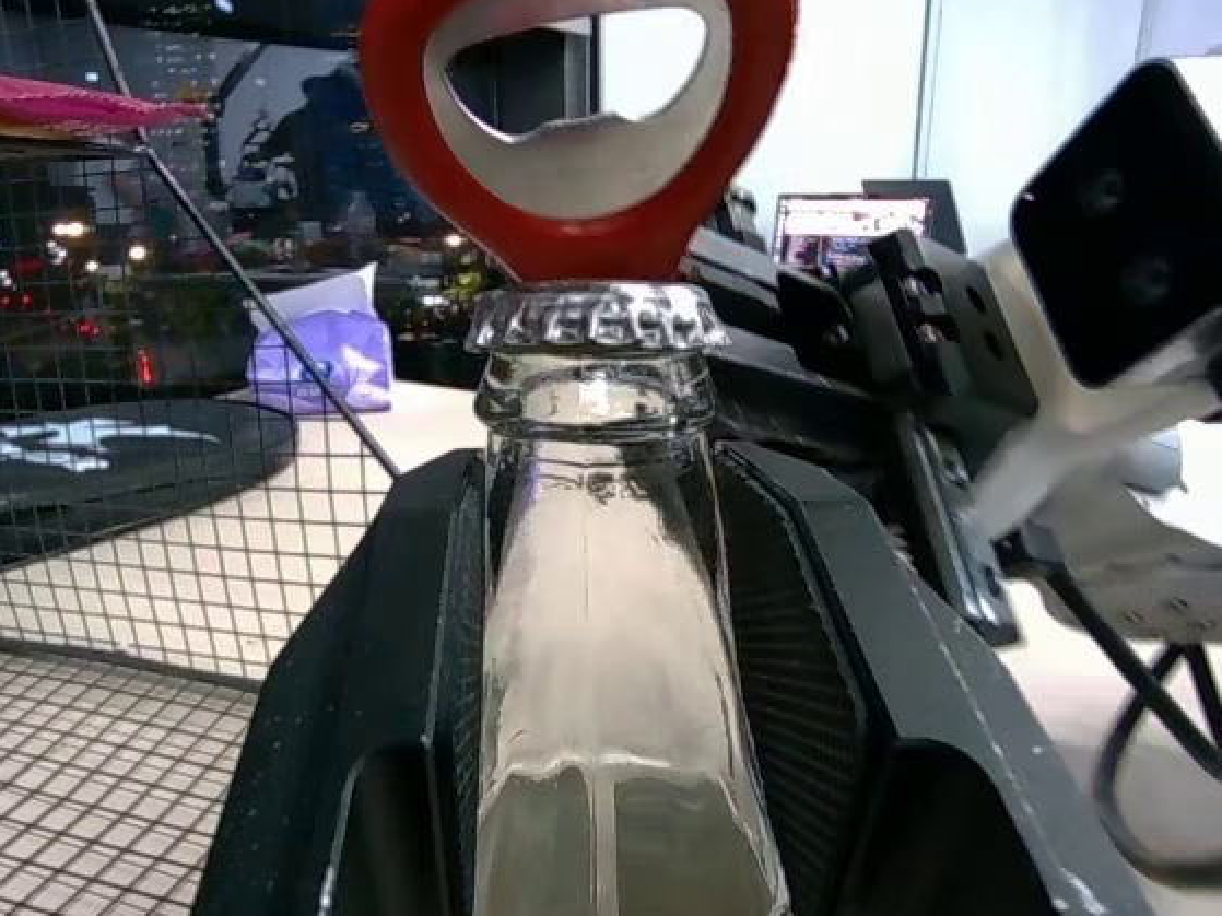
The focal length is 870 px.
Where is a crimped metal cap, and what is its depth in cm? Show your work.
Location: (569, 315)
Endpoints: (475, 318), (715, 318)
Apparent size = 715 - 475 = 240 px
Actual size ≈ 2.4 cm
Distance from the camera = focal length * actual size / apparent size = 870 * 2.4 / 240 = 8.7 cm
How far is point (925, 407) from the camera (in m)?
0.153
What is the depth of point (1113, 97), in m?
0.134
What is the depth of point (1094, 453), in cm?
17.3
